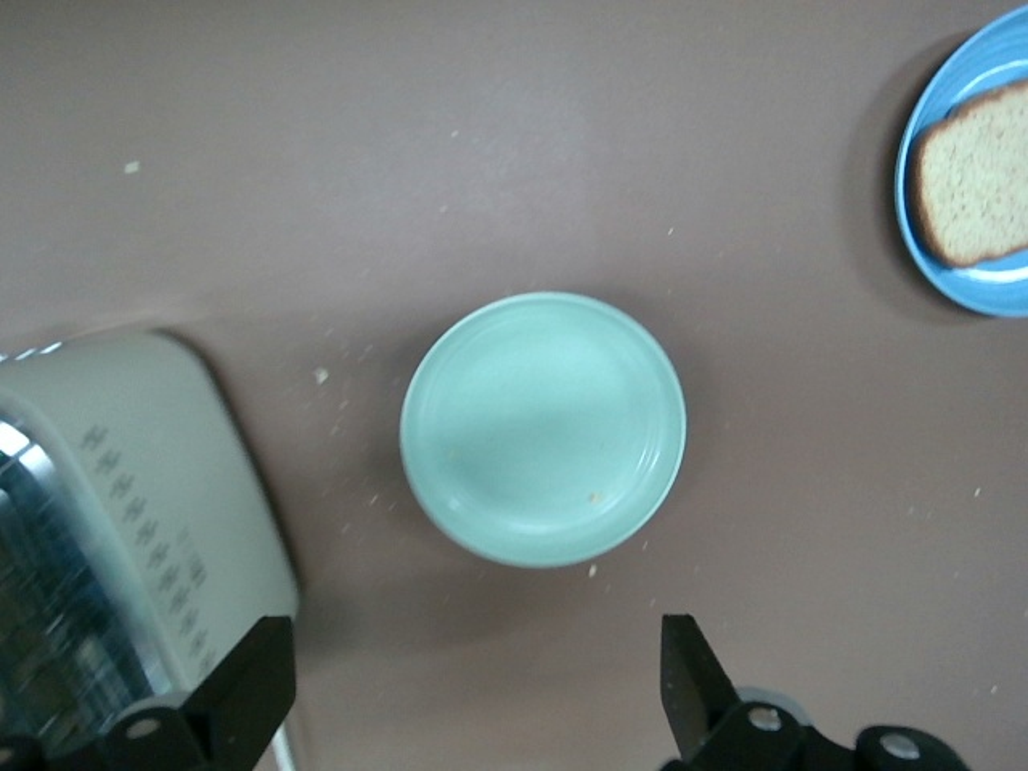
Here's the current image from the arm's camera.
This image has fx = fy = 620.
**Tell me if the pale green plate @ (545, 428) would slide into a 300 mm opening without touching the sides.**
yep

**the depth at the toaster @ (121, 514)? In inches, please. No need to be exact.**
12 in

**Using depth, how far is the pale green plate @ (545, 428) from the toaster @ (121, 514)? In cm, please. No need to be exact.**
26 cm

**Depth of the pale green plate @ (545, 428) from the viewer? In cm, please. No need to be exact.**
45 cm

